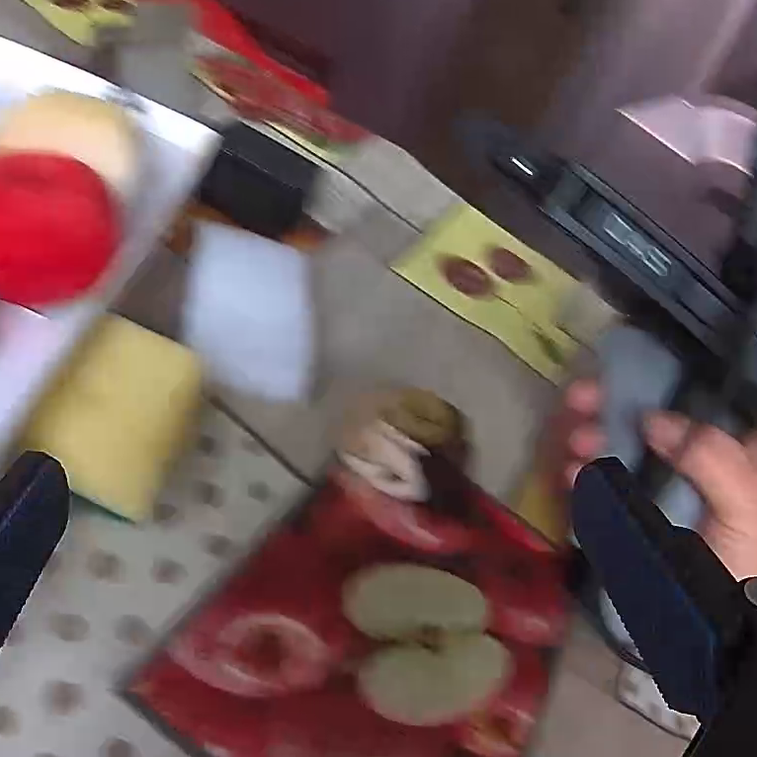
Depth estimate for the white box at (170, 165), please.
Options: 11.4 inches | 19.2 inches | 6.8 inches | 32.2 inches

11.4 inches

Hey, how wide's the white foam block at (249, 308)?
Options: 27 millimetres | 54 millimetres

54 millimetres

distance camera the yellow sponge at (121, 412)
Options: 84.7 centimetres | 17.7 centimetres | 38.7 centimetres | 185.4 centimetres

17.7 centimetres

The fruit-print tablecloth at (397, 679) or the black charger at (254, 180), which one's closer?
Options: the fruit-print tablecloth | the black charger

the fruit-print tablecloth

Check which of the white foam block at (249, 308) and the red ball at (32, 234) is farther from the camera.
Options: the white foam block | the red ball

the white foam block

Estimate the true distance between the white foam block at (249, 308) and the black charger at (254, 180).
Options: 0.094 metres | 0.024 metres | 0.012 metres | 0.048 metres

0.094 metres

